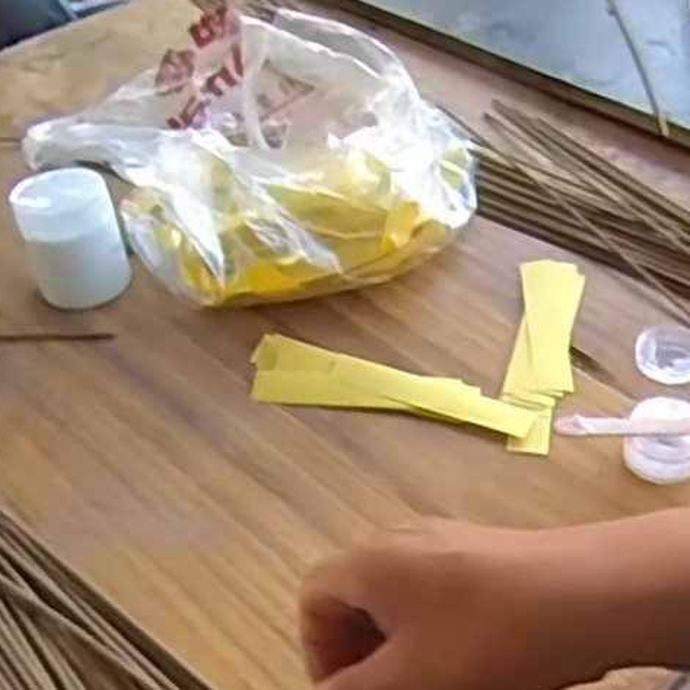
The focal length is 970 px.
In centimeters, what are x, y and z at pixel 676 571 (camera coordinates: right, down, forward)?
(9.6, 6.5, 27.5)

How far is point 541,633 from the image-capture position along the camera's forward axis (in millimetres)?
281

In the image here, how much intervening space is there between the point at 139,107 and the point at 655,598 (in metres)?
0.535

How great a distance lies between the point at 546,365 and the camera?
0.516 metres

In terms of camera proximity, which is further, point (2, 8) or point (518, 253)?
point (2, 8)

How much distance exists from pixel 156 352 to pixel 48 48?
0.462 metres

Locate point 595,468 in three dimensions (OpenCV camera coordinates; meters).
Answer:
(0.121, 0.060, 0.461)

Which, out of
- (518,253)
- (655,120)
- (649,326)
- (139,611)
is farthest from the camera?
(655,120)

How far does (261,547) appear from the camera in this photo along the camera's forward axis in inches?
17.56

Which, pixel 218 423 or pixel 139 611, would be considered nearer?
pixel 139 611

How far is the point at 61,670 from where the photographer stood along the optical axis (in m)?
0.397

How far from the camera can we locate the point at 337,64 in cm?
62.1

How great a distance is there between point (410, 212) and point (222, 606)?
0.240 metres

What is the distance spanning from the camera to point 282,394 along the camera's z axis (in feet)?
1.702

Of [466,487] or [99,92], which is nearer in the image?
[466,487]

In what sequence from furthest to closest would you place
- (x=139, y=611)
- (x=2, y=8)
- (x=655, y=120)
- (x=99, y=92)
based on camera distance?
(x=2, y=8)
(x=99, y=92)
(x=655, y=120)
(x=139, y=611)

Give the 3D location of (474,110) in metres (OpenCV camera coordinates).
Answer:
(0.099, -0.178, 0.734)

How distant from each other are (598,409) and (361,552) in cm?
22.0

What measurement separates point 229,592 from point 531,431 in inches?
6.63

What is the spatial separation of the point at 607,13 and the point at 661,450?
0.480 meters

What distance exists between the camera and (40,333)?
57.5cm

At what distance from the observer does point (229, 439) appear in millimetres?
497

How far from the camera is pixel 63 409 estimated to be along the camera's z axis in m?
0.525
